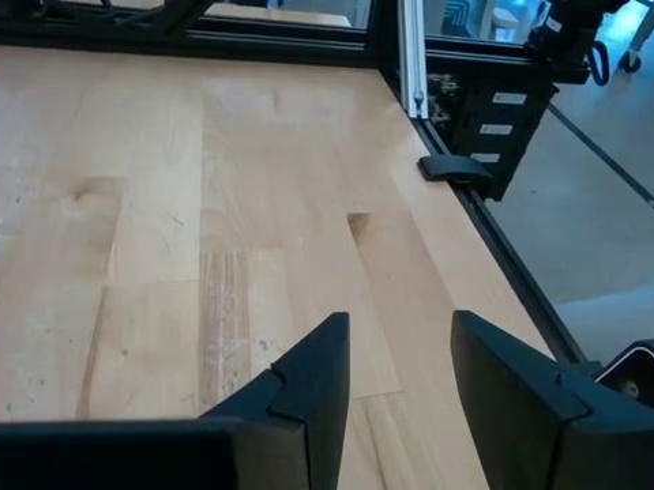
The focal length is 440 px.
Can you tell how far point (425,385) is from the camera? Use a full sentence. -> The camera is separated from point (425,385) by 211mm.
Estimate the real-world distance between point (258,225) and point (113,211). Use a full sentence. -> Point (113,211) lies at a distance from point (258,225) of about 87mm.
What's farther from the viewpoint: point (6,409) or point (263,396)? Use a full sentence. -> Out of point (6,409) and point (263,396), the one further from the camera is point (6,409).
In terms of depth, which comes first from the camera: point (297,42) or point (81,241)? Use a full sentence. -> Looking at point (297,42) and point (81,241), the camera sits closer to point (81,241).
